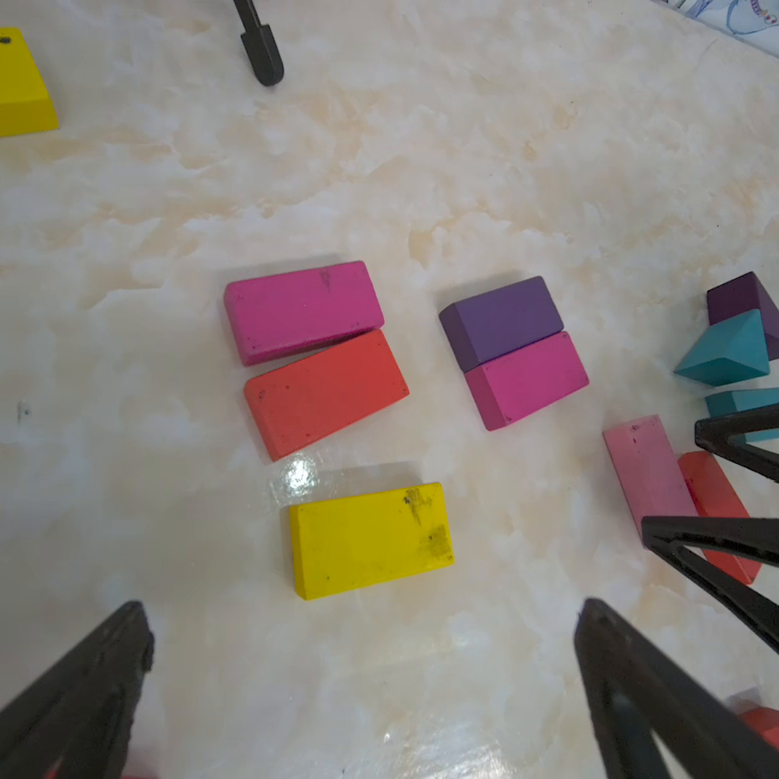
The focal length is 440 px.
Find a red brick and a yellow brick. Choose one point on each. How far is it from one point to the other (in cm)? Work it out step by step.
Red brick: pixel (324, 391), depth ≈ 16.9 cm
Yellow brick: pixel (370, 539), depth ≈ 16.0 cm
Gap in the image plane ≈ 5.3 cm
Depth gap = 16.9 - 16.0 = 0.9 cm
Straight-line distance = √(gap in the image plane² + depth gap²) = √(5.3² + 0.9²) = 5.4 cm
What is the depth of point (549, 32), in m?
0.32
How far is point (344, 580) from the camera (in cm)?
15.3
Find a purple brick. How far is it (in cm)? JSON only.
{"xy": [497, 321], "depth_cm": 20.8}
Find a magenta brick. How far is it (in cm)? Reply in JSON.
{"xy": [302, 311], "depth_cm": 17.4}
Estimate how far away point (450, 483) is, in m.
0.19
